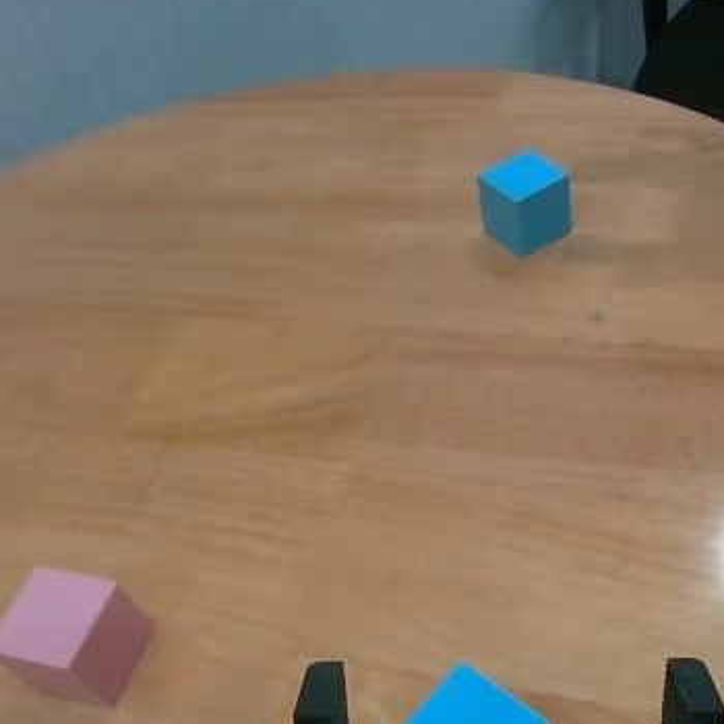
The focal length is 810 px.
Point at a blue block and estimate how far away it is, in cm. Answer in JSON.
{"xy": [526, 189], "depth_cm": 35.0}
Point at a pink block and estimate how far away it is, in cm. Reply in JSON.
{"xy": [71, 634], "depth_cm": 23.9}
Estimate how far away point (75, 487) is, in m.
0.318
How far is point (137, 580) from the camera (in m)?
0.285
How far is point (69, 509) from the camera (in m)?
0.310
